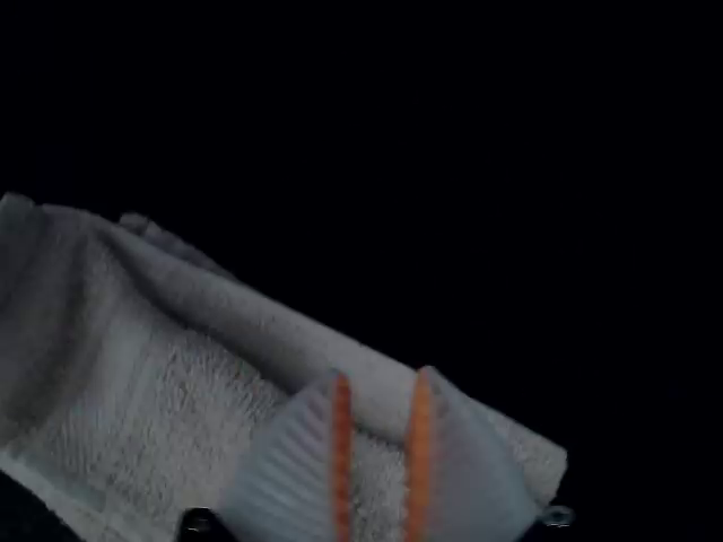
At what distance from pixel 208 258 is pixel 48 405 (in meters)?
0.085

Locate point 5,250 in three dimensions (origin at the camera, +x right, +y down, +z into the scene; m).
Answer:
(-0.111, -0.010, 0.159)

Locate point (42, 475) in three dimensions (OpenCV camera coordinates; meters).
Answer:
(-0.101, 0.060, 0.158)

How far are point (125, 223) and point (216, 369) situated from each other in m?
0.085

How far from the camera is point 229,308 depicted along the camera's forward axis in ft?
0.616

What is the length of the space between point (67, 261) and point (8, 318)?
28 millimetres

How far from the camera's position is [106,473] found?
0.159 meters

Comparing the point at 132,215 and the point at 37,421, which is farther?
the point at 132,215

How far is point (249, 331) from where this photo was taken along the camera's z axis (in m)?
0.185

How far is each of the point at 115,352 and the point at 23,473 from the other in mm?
54

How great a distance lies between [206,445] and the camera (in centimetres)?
15.9

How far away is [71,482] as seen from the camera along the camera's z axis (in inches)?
6.23

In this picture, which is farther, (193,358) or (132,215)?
(132,215)

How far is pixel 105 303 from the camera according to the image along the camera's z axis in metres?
0.175

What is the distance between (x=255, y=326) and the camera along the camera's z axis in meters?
0.185

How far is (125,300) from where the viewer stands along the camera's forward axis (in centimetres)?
17.6

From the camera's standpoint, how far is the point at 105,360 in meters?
0.170

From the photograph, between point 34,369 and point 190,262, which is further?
point 190,262

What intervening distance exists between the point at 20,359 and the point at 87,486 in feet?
0.140

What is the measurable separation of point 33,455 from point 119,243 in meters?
0.078

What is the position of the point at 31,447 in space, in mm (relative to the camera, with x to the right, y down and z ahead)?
(-105, 51, 160)
